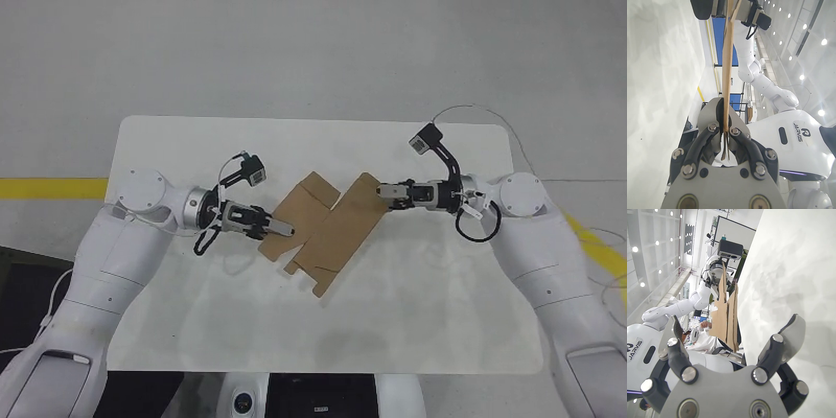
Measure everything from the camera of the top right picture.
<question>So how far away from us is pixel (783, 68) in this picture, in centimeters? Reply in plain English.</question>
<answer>The camera is separated from pixel (783, 68) by 513.6 cm.</answer>
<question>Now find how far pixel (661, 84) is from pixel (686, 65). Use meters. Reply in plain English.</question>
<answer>The distance of pixel (686, 65) from pixel (661, 84) is about 0.173 m.</answer>
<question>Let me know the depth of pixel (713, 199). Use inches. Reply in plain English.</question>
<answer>From the lens, pixel (713, 199) is about 1.8 in away.</answer>
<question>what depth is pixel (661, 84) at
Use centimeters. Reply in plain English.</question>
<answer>Pixel (661, 84) lies at roughly 23.3 cm from the camera.</answer>
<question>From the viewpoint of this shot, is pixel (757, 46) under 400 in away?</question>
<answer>yes</answer>
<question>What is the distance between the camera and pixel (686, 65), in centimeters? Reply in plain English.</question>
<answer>Pixel (686, 65) is at a depth of 36.8 cm.</answer>
